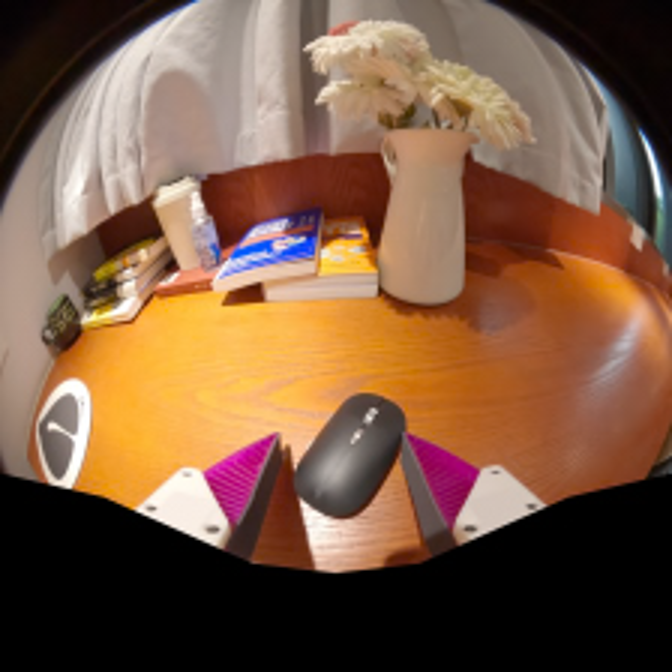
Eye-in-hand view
(1) From where this photo was taken, how far away is the spot at pixel 166,421?
Options: 22 cm | 12 cm | 78 cm | 41 cm
Solution: 22 cm
(2) How far away from the viewer does the spot at pixel 295,280 sit?
Options: 33 cm | 18 cm
Solution: 33 cm
(3) Check: the spot at pixel 433,385 nearer than 30 cm to camera?
Options: No | Yes
Solution: Yes
